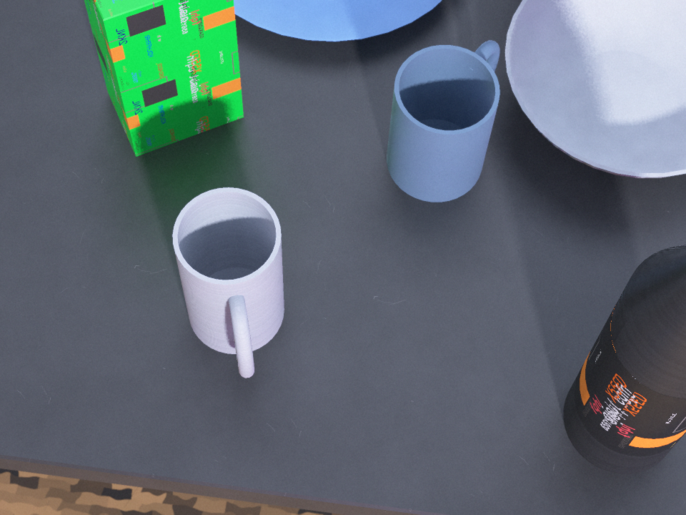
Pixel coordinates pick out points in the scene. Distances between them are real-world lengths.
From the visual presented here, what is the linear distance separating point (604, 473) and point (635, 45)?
0.34m

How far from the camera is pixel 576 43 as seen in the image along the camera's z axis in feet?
3.22

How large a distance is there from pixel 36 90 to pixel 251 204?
248 millimetres

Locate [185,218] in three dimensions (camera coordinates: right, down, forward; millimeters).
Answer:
(-97, -24, 796)

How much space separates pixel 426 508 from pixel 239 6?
401 millimetres

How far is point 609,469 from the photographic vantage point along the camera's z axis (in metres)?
0.84

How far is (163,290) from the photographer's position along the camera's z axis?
894 millimetres

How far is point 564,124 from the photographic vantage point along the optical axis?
3.120 ft

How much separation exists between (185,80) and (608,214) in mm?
315

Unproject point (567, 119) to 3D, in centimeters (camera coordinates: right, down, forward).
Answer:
(16.6, -10.2, 95.6)

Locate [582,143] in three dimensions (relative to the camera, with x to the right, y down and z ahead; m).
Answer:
(0.175, -0.083, 0.942)

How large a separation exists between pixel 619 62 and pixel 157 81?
0.35m

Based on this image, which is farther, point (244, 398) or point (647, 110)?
point (647, 110)

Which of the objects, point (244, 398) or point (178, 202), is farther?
point (178, 202)

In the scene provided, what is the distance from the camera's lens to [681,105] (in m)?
0.96

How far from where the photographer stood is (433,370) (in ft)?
2.87

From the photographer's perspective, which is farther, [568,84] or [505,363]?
[568,84]

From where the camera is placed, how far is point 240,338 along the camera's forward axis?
78.1 cm

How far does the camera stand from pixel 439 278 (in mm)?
903

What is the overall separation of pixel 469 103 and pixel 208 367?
262 mm

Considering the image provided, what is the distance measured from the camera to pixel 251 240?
85.5 cm
